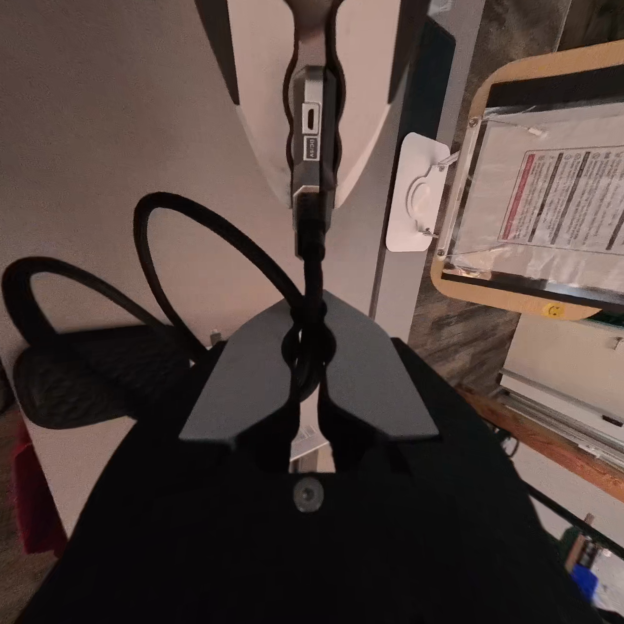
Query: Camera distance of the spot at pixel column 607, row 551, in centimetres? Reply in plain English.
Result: The distance from the camera to the spot at pixel column 607, row 551 is 166.9 centimetres.
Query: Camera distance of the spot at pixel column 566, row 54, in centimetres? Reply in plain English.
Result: The distance from the camera to the spot at pixel column 566, row 54 is 33.2 centimetres.
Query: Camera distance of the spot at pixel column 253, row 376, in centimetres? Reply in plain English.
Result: The distance from the camera to the spot at pixel column 253, row 376 is 8.1 centimetres.
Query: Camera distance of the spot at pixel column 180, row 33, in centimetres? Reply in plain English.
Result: The distance from the camera to the spot at pixel column 180, row 33 is 28.1 centimetres.
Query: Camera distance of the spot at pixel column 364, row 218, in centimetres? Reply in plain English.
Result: The distance from the camera to the spot at pixel column 364, row 218 is 50.7 centimetres.
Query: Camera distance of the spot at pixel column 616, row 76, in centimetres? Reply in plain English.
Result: The distance from the camera to the spot at pixel column 616, row 76 is 31.3 centimetres.
